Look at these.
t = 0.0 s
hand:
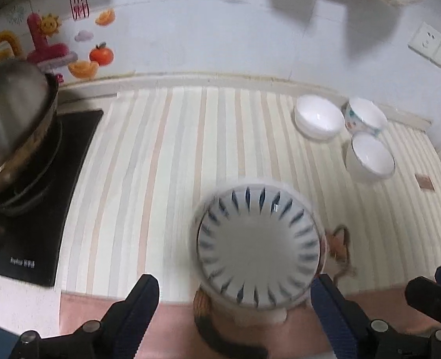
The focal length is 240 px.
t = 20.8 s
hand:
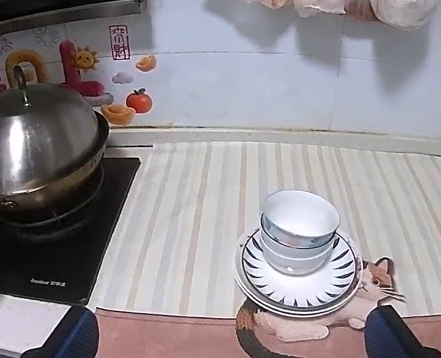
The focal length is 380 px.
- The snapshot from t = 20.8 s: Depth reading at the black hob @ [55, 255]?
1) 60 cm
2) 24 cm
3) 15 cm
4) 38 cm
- 1
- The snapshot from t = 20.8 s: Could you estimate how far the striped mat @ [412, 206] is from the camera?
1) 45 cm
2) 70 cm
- 2
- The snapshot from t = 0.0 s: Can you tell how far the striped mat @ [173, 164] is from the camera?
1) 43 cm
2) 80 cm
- 1
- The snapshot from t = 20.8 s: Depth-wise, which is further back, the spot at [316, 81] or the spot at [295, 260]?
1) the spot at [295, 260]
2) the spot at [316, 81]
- 2
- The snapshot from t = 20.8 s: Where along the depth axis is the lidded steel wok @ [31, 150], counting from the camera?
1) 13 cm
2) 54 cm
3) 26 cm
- 2
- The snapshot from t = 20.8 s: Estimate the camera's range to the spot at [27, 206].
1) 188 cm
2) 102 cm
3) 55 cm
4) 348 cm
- 3
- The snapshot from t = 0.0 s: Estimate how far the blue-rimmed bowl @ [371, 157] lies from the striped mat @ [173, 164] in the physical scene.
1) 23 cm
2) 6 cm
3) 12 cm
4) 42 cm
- 4
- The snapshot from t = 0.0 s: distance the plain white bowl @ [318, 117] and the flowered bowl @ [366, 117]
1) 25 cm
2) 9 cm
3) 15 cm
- 3
